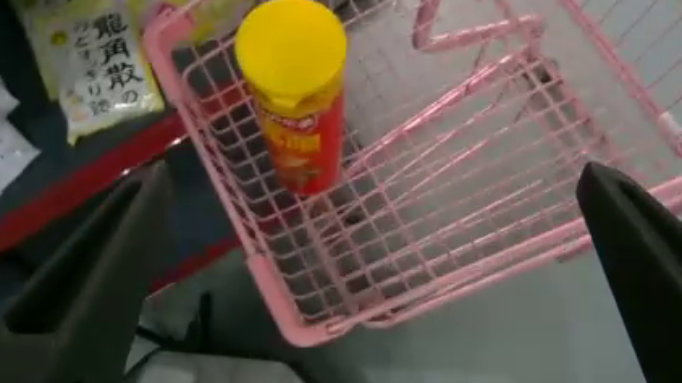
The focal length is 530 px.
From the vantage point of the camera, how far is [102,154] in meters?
0.669

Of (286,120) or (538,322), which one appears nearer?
(286,120)

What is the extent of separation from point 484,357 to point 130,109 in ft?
2.520

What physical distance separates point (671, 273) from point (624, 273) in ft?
0.054

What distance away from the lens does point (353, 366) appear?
1.028m

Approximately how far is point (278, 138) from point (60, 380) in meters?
0.317

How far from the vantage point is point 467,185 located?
1.057 meters

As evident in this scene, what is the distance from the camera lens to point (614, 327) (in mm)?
997

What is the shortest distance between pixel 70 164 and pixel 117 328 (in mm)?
661

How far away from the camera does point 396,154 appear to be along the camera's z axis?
3.416 feet

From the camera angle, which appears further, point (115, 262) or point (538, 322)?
point (538, 322)

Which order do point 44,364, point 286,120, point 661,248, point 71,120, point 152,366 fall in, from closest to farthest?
point 44,364
point 661,248
point 286,120
point 71,120
point 152,366

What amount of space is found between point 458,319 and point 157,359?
558 mm

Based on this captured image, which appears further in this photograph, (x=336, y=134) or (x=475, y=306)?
(x=475, y=306)

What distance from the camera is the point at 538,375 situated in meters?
0.997

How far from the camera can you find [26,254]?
3.512ft

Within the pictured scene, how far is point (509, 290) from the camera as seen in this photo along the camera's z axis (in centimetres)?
102.6

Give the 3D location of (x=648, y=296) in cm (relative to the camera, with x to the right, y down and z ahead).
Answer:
(5.3, 1.8, 9.1)

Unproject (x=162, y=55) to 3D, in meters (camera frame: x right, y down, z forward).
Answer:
(-0.147, -0.112, 0.435)

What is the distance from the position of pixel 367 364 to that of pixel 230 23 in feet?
2.241

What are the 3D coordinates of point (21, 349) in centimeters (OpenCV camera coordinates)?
(-4.3, 2.1, 7.0)

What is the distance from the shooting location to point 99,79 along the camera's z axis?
0.660 meters

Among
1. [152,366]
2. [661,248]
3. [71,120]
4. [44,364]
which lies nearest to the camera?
[44,364]
